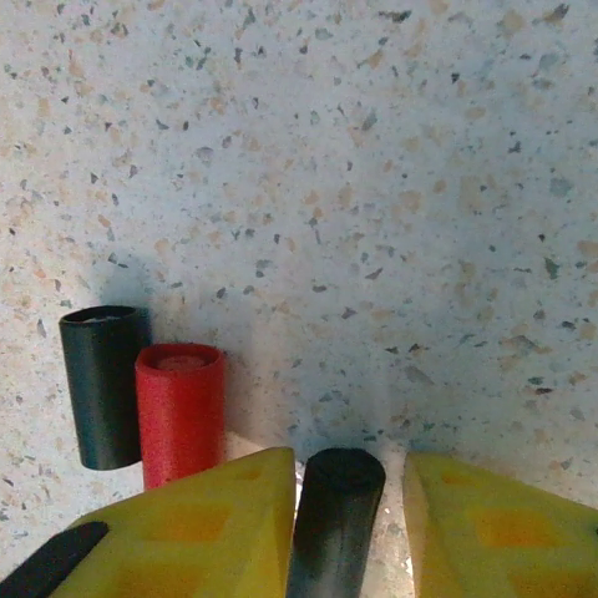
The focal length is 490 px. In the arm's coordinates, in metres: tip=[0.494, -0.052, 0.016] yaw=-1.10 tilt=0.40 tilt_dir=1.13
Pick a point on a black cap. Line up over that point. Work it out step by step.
Black cap: pixel (336, 517)
Spot straight below the gripper: (349, 476)
Error right in the image ≈ 0.000 m
Error up in the image ≈ -0.002 m
Image right, in the arm's axes = (cos(yaw), sin(yaw)) = (cos(-1.10), sin(-1.10)) = (0.454, -0.891)
Image up, in the arm's axes = (-sin(yaw), cos(yaw)) = (0.891, 0.454)
Move = error right · image right + error up · image up = 0.000 · (0.454, -0.891) + (-0.002) · (0.891, 0.454) = (-0.002, -0.001) m
Target = tip + move = (0.494, -0.052) + (-0.002, -0.001) = (0.492, -0.053) m
Distance to move = √((-0.002)² + (-0.001)²) = 0.002 m
Lined up before moving (within 0.02 m)? 0.002 < 0.02, so yes
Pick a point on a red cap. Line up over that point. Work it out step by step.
Red cap: pixel (180, 410)
Spot straight below the gripper: (349, 476)
Error right in the image ≈ -0.029 m
Error up in the image ≈ 0.015 m
Image right, in the arm's axes = (cos(yaw), sin(yaw)) = (cos(-1.10), sin(-1.10)) = (0.454, -0.891)
Image up, in the arm's axes = (-sin(yaw), cos(yaw)) = (0.891, 0.454)
Move = error right · image right + error up · image up = -0.029 · (0.454, -0.891) + 0.015 · (0.891, 0.454) = (0.000, 0.033) m
Target = tip + move = (0.494, -0.052) + (0.000, 0.033) = (0.494, -0.019) m
Distance to move = √(0.000² + 0.033²) = 0.033 m
Lined up before moving (within 0.02 m)? 0.033 ≥ 0.02, so no
